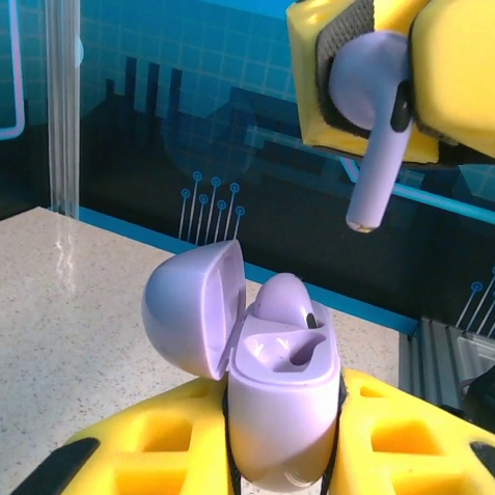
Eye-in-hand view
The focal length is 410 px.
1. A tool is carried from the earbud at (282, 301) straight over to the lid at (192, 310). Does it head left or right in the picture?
left
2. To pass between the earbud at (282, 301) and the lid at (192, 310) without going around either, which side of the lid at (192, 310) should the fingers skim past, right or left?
right
